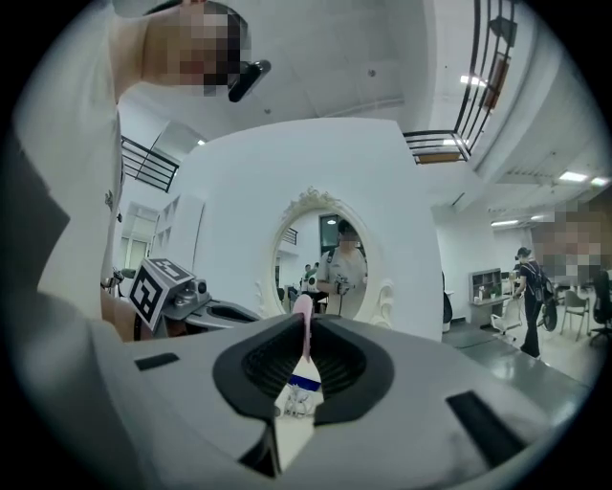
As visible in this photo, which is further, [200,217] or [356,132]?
[200,217]

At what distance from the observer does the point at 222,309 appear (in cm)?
18.9

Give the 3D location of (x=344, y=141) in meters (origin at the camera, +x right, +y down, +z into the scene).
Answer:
(0.214, -0.562, 0.698)

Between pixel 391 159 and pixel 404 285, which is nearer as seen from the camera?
pixel 404 285

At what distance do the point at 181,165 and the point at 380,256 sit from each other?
392.9cm

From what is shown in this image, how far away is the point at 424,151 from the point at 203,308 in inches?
127.69

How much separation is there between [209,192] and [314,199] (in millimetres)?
1221

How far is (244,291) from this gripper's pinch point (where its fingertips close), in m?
0.801

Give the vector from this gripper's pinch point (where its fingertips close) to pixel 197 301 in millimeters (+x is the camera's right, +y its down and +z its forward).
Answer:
(-148, 33, 61)

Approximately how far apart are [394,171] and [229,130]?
5.192m

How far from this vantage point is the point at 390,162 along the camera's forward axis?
0.568 metres

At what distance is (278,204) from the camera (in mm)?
794

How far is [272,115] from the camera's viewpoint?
3.294 meters

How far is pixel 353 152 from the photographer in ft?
2.154

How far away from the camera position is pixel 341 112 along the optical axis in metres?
3.166

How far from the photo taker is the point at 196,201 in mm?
1187

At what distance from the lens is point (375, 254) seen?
497mm

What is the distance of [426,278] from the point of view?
43.3 centimetres

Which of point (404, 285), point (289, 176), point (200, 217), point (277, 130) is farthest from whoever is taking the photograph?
point (200, 217)

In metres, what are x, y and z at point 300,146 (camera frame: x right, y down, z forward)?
(-0.037, -0.608, 0.829)

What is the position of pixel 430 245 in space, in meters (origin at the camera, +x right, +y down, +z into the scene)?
(0.474, 0.015, 0.450)

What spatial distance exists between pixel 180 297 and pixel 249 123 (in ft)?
16.976

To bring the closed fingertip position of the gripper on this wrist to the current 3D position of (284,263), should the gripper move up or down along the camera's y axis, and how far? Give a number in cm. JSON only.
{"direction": "down", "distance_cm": 6.2}

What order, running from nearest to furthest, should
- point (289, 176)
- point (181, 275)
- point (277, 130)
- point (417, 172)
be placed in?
point (181, 275)
point (417, 172)
point (289, 176)
point (277, 130)

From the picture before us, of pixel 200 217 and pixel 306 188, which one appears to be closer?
pixel 306 188

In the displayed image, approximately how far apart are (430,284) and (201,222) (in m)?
1.706

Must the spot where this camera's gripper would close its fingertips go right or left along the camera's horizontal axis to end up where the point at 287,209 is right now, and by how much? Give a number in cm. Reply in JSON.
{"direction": "left", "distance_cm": 8.8}
